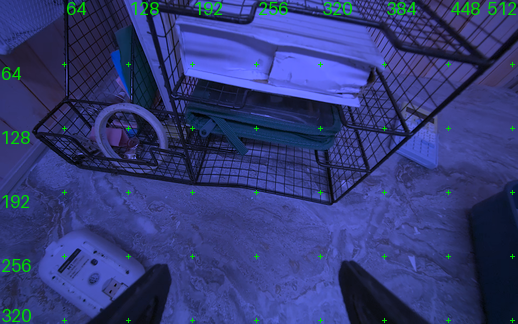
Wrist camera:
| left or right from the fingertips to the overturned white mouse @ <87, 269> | left |
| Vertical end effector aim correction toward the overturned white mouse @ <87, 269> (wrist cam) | down |
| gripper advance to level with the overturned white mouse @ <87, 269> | 58 mm |
